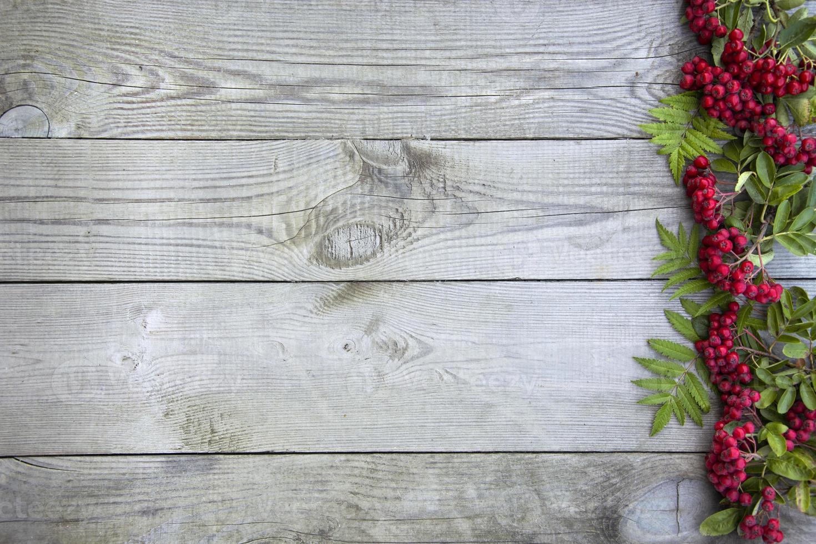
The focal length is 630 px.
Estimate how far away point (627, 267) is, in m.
0.490
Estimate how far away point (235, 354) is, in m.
0.485
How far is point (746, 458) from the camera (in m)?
0.461
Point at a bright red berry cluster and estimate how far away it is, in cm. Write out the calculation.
Pixel: (722, 240)
Edge pixels: (688, 166), (758, 302)
Apparent size = sqrt((758 - 688)^2 + (302 - 166)^2) = 153 px
Physical size: about 11.2 cm
Distance from the camera = focal length * physical size / apparent size = 630 * 11.2 / 153 = 46.1 cm
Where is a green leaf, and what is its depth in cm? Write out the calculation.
Pixel: (661, 367)
Edge pixels: (634, 359), (685, 371)
Apparent size = sqrt((685 - 634)^2 + (371 - 359)^2) = 52 px
Physical size: about 4.0 cm
Distance from the camera = focal length * physical size / apparent size = 630 * 4.0 / 52 = 48.5 cm
